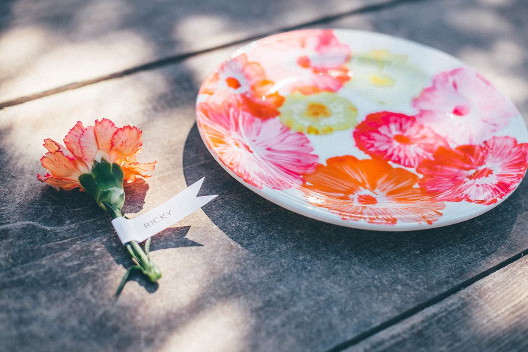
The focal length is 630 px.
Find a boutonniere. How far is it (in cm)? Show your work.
Pixel: (107, 179)
Endpoints: (68, 133), (160, 276)
Span in the image = √((160 − 68)² + (276 − 133)²) = 170 px
Physical span ≈ 9.2 cm
Distance from the camera = focal length × physical span ÷ span in the image = 630 × 9.2 ÷ 170 = 34.1 cm
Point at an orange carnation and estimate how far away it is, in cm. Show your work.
Pixel: (93, 152)
Endpoints: (41, 163), (141, 144)
Span in the image = √((141 − 41)² + (163 − 144)²) = 102 px
Physical span ≈ 5.5 cm
Distance from the camera = focal length × physical span ÷ span in the image = 630 × 5.5 ÷ 102 = 34.0 cm
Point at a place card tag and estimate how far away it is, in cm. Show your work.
Pixel: (161, 215)
Endpoints: (118, 235), (217, 194)
Span in the image = √((217 − 118)² + (235 − 194)²) = 107 px
Physical span ≈ 5.8 cm
Distance from the camera = focal length × physical span ÷ span in the image = 630 × 5.8 ÷ 107 = 34.1 cm
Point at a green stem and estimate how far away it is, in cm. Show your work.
Pixel: (137, 256)
Endpoints: (107, 204), (153, 282)
Span in the image = √((153 − 107)² + (282 − 204)²) = 91 px
Physical span ≈ 4.6 cm
Distance from the camera = focal length × physical span ÷ span in the image = 630 × 4.6 ÷ 91 = 31.8 cm
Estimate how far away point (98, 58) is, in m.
0.475
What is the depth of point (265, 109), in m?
0.412
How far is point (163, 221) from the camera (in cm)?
33.8
